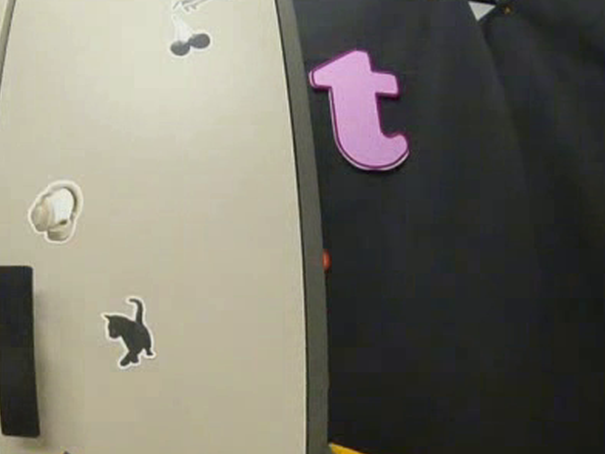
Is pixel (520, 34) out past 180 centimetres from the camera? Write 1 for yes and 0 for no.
0

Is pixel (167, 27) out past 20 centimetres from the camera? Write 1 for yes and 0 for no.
1

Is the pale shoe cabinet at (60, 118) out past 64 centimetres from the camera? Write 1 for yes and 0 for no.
0

